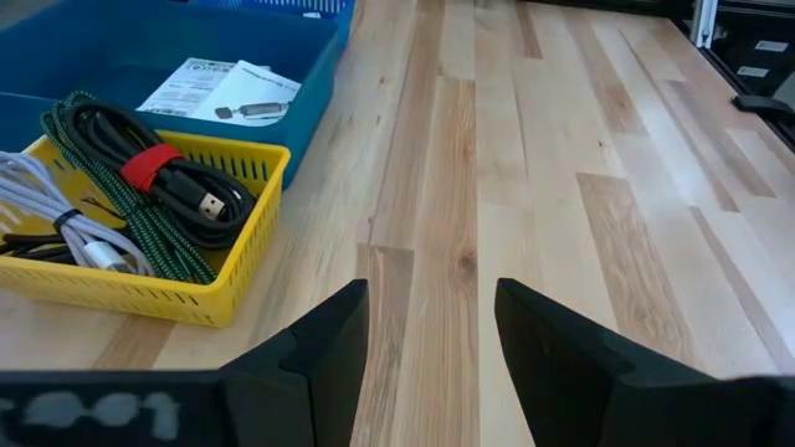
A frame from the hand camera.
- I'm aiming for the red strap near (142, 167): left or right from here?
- Left
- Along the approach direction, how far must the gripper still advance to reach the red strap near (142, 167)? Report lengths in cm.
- 12.4cm
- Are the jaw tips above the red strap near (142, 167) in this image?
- No
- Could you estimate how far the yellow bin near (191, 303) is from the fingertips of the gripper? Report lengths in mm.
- 150mm
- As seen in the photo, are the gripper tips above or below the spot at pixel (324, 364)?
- Above
